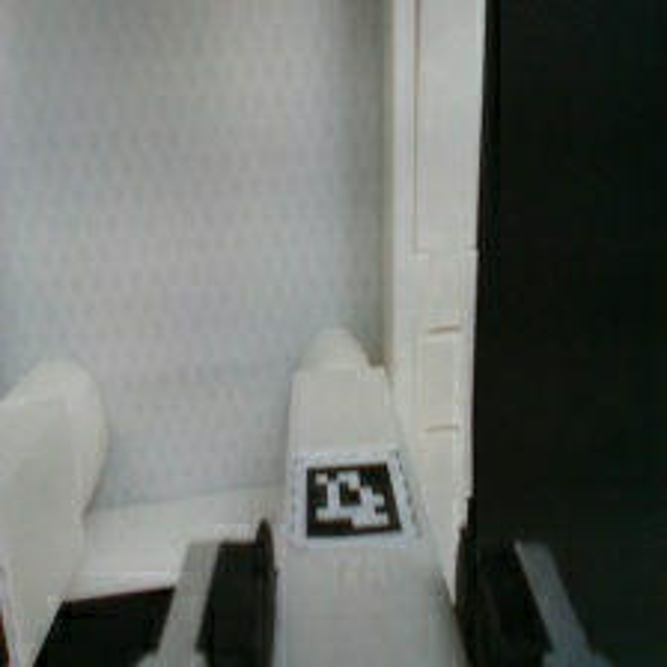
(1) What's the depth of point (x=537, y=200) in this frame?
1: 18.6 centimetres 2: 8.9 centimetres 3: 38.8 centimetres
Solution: 1
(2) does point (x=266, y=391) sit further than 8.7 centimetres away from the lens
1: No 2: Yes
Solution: 2
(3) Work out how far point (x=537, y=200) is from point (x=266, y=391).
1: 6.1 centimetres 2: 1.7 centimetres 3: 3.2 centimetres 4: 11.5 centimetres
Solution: 4
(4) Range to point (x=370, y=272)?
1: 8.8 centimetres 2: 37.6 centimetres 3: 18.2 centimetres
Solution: 3
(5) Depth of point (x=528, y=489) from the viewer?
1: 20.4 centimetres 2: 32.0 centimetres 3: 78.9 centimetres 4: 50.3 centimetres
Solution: 1
